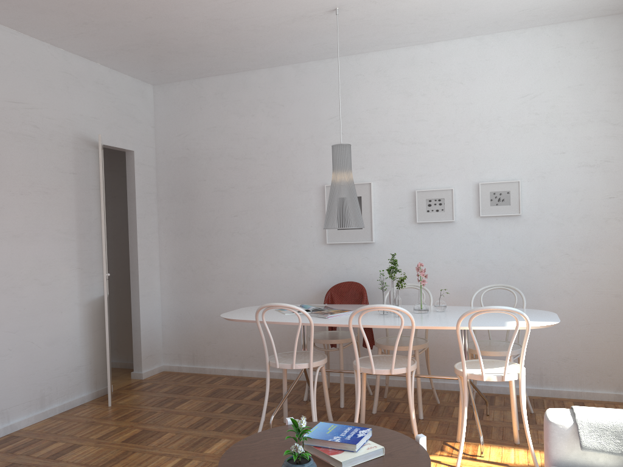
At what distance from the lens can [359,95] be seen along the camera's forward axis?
4.73 m

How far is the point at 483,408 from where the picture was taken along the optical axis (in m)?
4.03

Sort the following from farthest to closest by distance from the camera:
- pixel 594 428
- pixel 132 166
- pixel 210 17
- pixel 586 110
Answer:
pixel 132 166 → pixel 586 110 → pixel 210 17 → pixel 594 428

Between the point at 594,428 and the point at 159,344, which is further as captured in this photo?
the point at 159,344

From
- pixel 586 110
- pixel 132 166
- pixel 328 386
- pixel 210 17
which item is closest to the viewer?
pixel 210 17

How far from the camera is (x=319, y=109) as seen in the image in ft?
16.0

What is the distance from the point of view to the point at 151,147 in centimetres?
543

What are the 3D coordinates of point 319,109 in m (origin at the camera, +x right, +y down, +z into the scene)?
(0.07, -1.20, 4.87)

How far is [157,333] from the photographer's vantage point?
545 cm

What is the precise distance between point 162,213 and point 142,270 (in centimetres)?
62

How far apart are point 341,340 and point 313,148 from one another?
1.77 m

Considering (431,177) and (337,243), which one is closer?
(431,177)

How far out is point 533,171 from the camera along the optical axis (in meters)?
4.26

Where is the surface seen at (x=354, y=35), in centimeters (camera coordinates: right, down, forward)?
(34, -165, 428)

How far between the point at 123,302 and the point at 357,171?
2851 mm

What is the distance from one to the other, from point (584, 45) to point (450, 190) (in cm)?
146

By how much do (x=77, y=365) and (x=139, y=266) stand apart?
113 cm

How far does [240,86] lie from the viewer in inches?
202

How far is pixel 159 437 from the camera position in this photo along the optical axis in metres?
3.64

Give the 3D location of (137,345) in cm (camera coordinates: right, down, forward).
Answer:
(-169, 99, 522)

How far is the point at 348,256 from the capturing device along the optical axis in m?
4.80

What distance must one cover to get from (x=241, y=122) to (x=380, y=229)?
1697 millimetres

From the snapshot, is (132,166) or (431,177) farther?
(132,166)
